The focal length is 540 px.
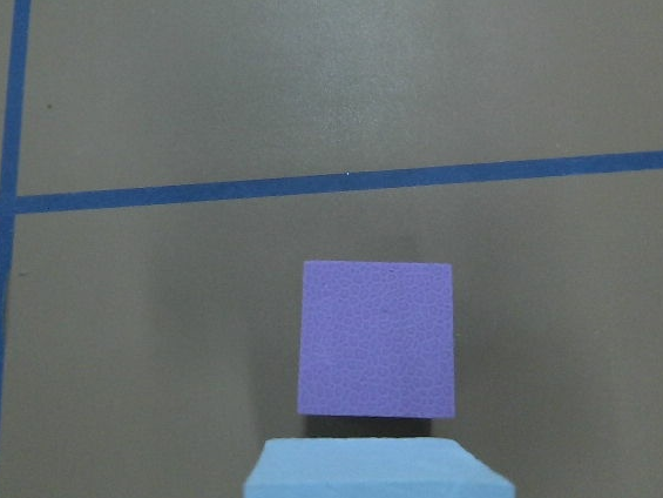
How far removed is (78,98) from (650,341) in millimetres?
343

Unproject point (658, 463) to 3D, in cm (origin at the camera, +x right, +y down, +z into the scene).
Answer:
(16.3, 10.7, 27.3)

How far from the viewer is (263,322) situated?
28.8cm

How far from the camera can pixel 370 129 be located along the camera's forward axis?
0.307m

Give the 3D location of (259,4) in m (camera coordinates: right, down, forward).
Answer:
(-0.043, -0.147, 0.322)

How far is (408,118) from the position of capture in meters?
0.308

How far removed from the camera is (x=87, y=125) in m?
0.309

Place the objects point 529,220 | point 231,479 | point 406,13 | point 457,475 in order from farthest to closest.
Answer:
point 406,13, point 529,220, point 231,479, point 457,475

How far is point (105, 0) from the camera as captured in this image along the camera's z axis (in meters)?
0.323

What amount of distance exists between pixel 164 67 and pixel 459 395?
24.7 cm

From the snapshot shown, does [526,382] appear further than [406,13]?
No

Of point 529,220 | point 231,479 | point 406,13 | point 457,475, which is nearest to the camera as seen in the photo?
point 457,475

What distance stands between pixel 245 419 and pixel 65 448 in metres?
0.094

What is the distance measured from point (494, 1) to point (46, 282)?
0.303 metres

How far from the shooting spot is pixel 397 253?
0.966 ft

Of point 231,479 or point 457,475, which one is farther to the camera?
point 231,479

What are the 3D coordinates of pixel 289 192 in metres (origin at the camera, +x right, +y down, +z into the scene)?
(-0.024, -0.032, 0.301)

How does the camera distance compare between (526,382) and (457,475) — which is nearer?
(457,475)

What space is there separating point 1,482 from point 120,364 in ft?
0.270

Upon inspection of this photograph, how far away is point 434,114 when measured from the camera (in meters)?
0.308

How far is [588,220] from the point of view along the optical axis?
297 mm

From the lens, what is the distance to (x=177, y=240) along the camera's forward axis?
29.7 centimetres

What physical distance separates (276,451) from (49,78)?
0.274 metres
